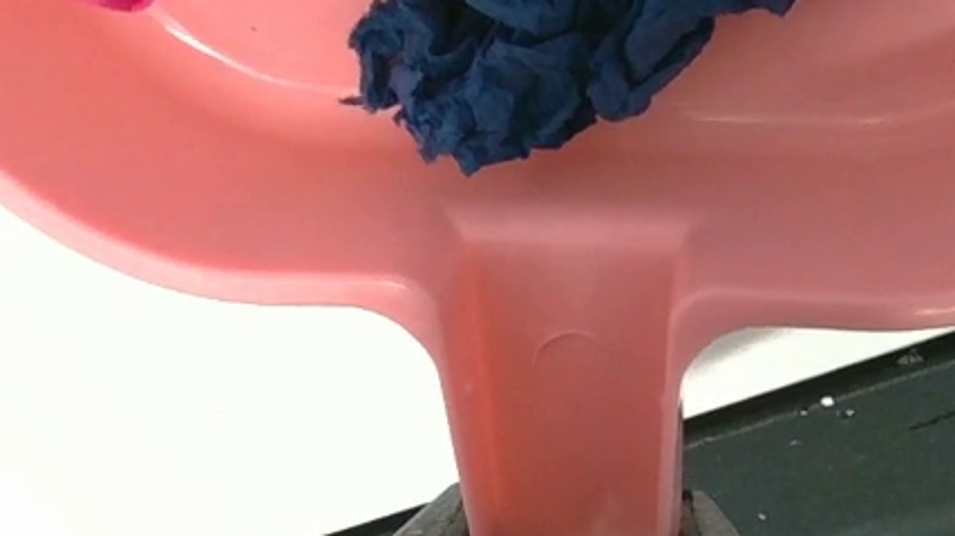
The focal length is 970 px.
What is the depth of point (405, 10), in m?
0.100
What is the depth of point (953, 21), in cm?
11.2
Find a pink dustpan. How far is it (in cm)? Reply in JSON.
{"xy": [927, 148], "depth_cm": 11.4}
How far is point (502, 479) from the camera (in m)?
0.116
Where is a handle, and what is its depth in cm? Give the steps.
Position in the image: (560, 360)
Opposite edges: (466, 508), (676, 508)
Size in the image = 676 - 466 = 210 px
Actual size ≈ 2.5 cm
Depth = focal length · actual size / size in the image = 970 · 2.5 / 210 = 11.5 cm
